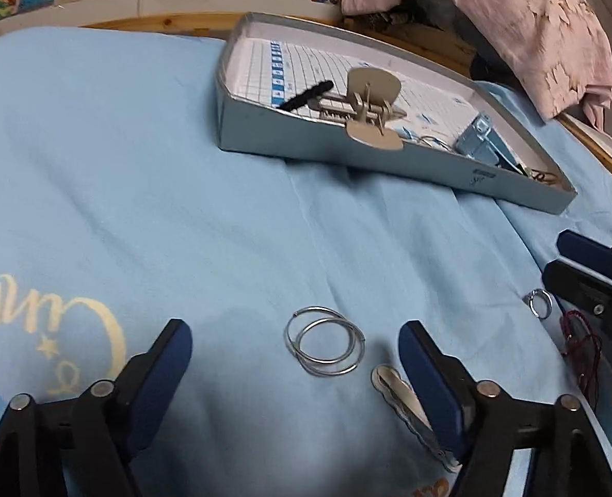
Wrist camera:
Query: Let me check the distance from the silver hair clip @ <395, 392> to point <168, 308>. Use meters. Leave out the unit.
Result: 0.095
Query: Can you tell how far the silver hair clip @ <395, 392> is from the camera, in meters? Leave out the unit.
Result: 0.114
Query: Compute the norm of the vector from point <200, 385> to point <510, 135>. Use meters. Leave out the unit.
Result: 0.435
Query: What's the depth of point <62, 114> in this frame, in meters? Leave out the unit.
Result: 0.132
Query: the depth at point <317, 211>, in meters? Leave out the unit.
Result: 0.174
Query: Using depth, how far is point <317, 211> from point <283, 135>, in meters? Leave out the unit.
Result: 0.048
